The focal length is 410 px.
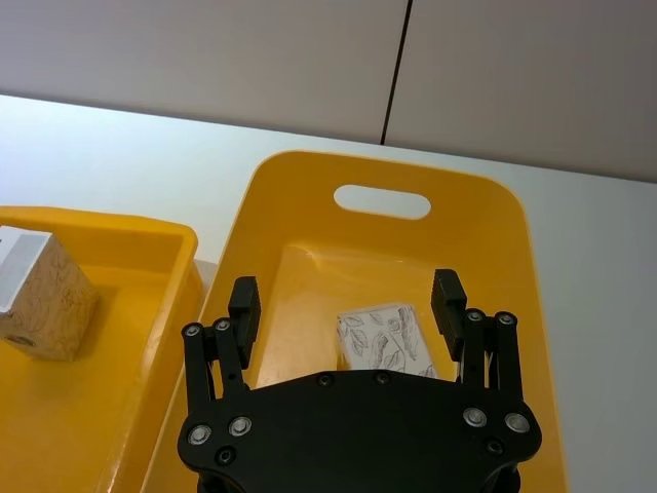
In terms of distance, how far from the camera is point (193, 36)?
38.9 centimetres

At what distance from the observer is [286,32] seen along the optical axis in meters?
0.368

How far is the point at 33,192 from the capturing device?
1.332 feet

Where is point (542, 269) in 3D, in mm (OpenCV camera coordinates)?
(215, 24, 406)

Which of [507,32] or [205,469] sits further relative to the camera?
[507,32]

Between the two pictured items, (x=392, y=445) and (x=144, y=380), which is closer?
(x=392, y=445)

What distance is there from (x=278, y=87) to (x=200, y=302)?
23.4 centimetres

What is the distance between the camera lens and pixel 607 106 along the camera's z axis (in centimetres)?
37.2

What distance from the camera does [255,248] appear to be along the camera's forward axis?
1.031 feet

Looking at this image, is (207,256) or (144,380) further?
(207,256)

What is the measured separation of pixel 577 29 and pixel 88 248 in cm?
43.6

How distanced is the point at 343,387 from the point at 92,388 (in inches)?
11.02

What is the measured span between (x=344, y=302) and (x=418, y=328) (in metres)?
0.081

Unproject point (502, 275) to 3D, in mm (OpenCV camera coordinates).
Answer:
(131, 23, 305)

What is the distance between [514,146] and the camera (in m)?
0.433

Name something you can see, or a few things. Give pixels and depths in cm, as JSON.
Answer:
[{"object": "deep yellow basket", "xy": [482, 195], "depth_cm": 30.8}]

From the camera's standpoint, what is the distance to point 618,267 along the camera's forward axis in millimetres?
416

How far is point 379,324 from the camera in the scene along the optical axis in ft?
1.011
